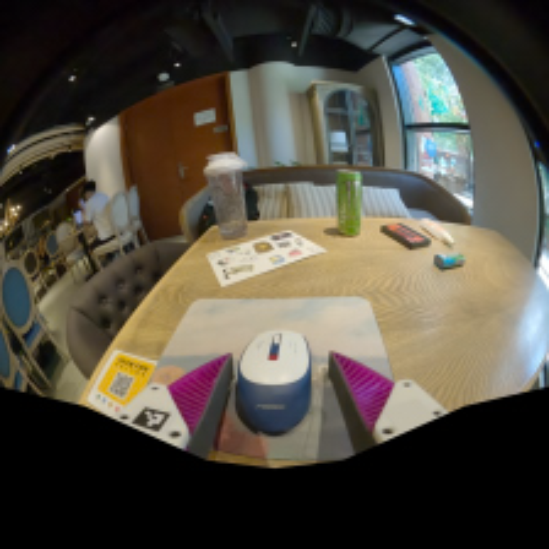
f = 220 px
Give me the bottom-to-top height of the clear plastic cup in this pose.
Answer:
about 202 mm
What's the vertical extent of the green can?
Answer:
about 139 mm
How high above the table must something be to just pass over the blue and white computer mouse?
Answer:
about 47 mm
